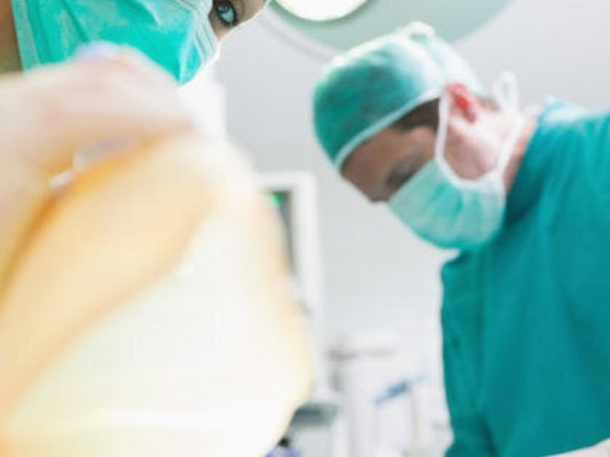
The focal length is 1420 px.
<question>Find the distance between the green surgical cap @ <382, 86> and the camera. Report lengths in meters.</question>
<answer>1.980 m</answer>
